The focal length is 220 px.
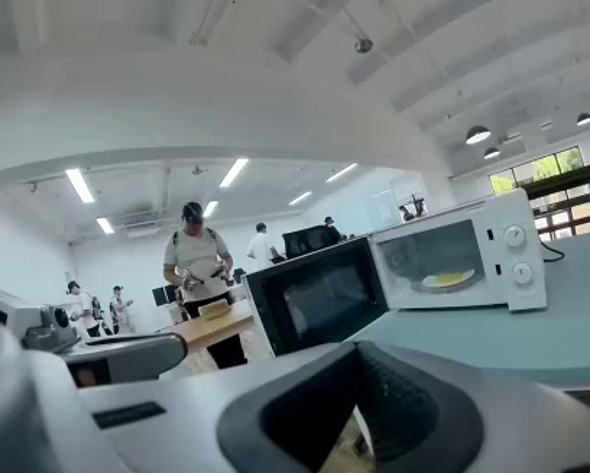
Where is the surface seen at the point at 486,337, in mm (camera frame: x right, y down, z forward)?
(353, 205, 292)

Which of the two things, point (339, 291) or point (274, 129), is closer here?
point (339, 291)

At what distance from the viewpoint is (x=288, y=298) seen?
506mm

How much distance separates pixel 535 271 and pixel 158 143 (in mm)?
2389

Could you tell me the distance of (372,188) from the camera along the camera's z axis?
5.481m

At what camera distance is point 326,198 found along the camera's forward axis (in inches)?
237.32

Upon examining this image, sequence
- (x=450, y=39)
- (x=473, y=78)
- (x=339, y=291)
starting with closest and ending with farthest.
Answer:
1. (x=339, y=291)
2. (x=450, y=39)
3. (x=473, y=78)

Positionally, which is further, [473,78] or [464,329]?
[473,78]

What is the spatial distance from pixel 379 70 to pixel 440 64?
1.188 meters

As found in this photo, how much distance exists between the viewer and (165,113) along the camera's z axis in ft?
5.933

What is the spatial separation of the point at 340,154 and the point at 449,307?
2.878m

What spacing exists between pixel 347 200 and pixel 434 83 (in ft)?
11.611

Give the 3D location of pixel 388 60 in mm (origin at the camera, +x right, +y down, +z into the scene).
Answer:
(1303, -2822, 2639)

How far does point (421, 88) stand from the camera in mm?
3269

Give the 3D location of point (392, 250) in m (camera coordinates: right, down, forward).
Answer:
(0.329, 0.052, 0.689)

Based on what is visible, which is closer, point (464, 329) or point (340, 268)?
point (464, 329)

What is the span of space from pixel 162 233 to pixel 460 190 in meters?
7.932

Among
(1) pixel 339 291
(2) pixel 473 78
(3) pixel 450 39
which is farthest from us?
(2) pixel 473 78

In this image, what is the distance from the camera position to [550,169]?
2.985 metres

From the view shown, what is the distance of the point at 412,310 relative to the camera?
554mm

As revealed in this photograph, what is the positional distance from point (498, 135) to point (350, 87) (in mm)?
4277

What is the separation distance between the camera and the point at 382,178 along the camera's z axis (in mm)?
5324

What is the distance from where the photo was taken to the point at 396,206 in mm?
5180
